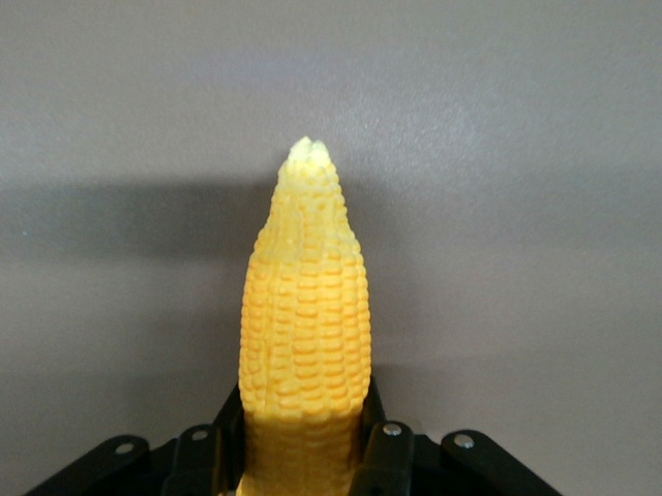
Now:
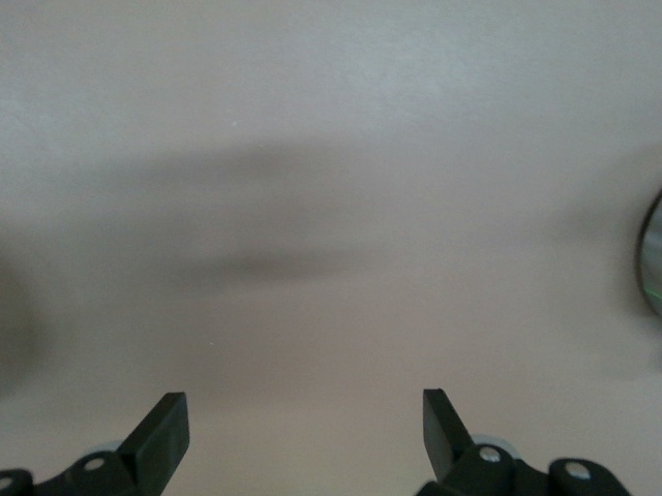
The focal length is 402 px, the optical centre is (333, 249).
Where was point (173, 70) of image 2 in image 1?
out of view
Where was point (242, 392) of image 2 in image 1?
out of view
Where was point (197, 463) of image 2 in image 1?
out of view
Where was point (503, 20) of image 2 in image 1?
out of view
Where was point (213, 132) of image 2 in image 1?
out of view
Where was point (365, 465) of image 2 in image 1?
out of view
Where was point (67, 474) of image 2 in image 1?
on the gripper
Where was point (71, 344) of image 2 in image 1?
out of view
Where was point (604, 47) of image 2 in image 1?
out of view
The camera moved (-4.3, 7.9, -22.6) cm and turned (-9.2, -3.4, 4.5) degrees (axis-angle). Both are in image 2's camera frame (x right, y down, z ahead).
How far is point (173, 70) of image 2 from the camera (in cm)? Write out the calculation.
Match in image 1: out of view, so can't triangulate
Depth by eye ≈ 35.5 cm
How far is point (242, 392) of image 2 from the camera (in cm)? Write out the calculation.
Match in image 1: out of view, so can't triangulate
Depth by eye ≈ 47.1 cm
